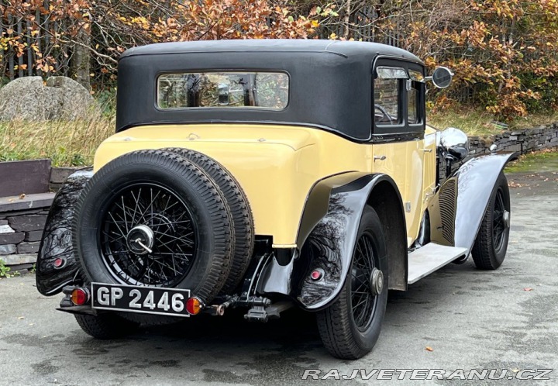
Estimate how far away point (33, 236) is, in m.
6.695
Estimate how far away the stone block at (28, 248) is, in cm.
670.3
